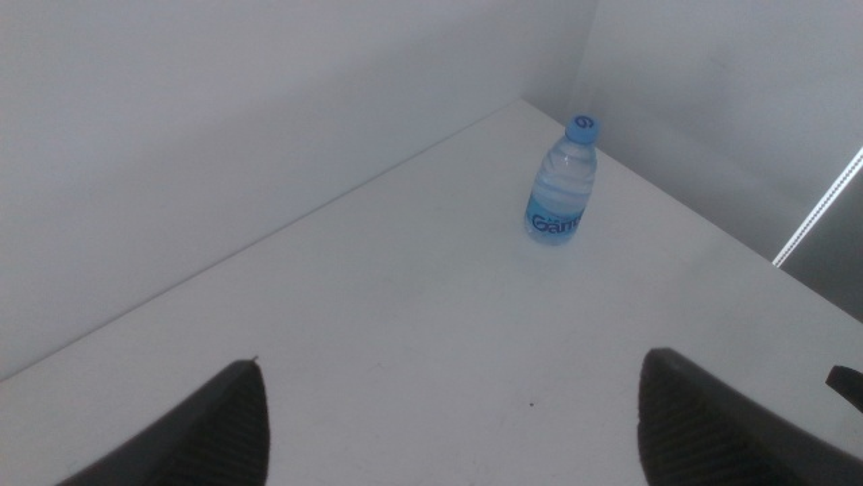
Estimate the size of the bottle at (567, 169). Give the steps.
Real span ≈ 15.6 cm
Endpoints: (544, 241), (586, 115)
Span in the image = √((586 - 544)² + (241 - 115)²) = 133 px
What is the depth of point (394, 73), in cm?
69.5
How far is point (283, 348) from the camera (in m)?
0.62
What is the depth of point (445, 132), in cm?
84.8
